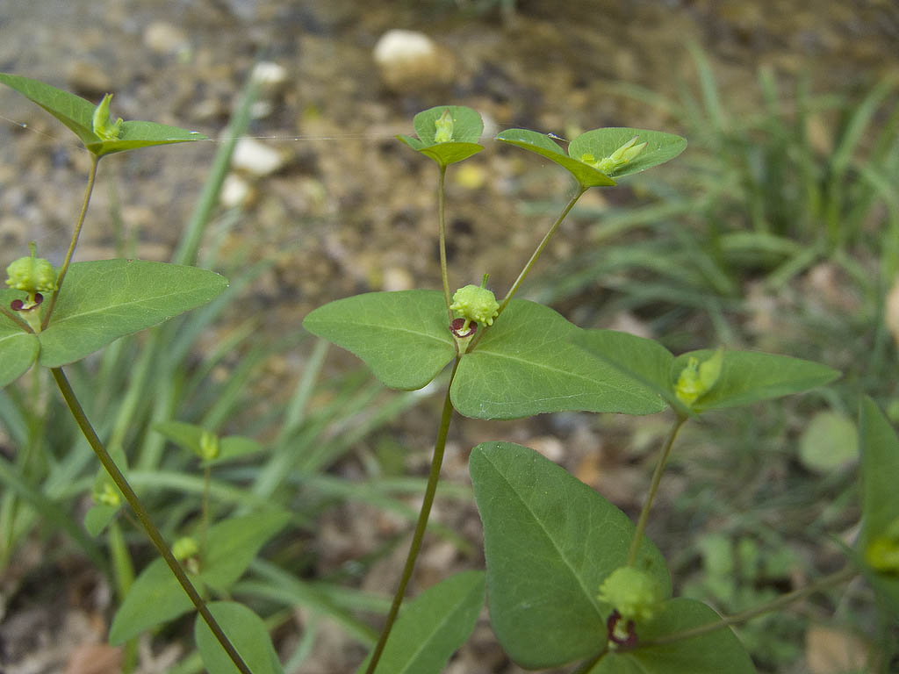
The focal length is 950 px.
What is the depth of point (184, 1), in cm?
41.0
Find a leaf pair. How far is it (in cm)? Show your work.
Pixel: (486, 371)
Edges: (308, 314), (662, 401)
Size in the image = √((662 - 308)² + (401 - 314)²) = 365 px
True size ≈ 3.5 cm
Depth = focal length × true size / size in the image = 950 × 3.5 / 365 = 9.1 cm
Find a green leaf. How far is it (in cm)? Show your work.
Pixel: (550, 555)
Edges: (514, 444), (579, 658)
Size in the image = √((579 - 514)² + (658 - 444)²) = 224 px
True size ≈ 2.0 cm
Depth = focal length × true size / size in the image = 950 × 2.0 / 224 = 8.5 cm
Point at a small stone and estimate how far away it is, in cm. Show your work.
Pixel: (412, 60)
Edges: (374, 50), (454, 71)
Size in the image = √((454 - 374)² + (71 - 50)²) = 83 px
True size ≈ 3.5 cm
Depth = focal length × true size / size in the image = 950 × 3.5 / 83 = 40.1 cm
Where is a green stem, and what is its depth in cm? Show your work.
Pixel: (759, 608)
Edges: (639, 646), (857, 572)
Size in the image = √((857 - 639)² + (646 - 572)²) = 230 px
True size ≈ 1.8 cm
Depth = focal length × true size / size in the image = 950 × 1.8 / 230 = 7.4 cm
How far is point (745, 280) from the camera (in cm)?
32.1
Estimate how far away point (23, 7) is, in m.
0.351
